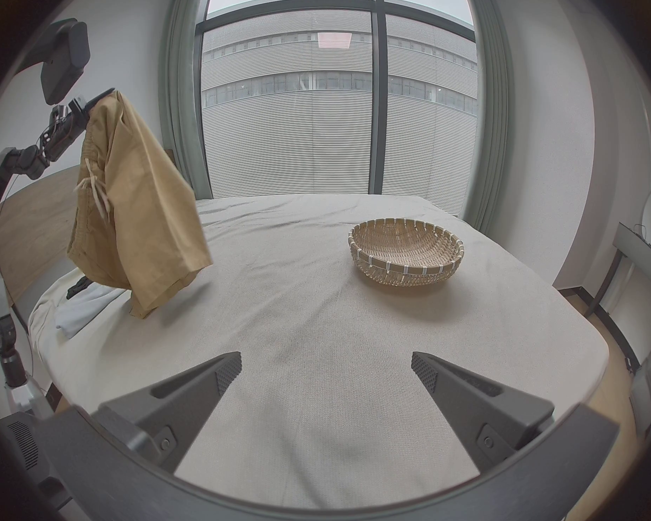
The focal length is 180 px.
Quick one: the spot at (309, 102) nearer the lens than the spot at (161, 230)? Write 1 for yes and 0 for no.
0
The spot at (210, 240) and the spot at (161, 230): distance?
0.382 metres.
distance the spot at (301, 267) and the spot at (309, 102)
1.377 metres.
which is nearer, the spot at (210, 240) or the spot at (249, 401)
The spot at (249, 401).
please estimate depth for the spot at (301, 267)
0.445 metres.
